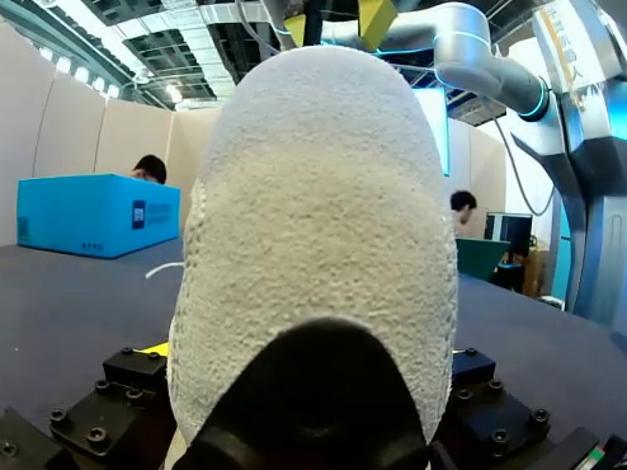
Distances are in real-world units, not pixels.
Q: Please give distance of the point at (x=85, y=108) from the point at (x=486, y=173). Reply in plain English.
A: The distance is about 3.874 meters.
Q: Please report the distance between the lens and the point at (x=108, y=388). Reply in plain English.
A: 0.059 meters, roughly.
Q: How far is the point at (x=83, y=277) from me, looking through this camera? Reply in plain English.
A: Looks like 0.238 meters.
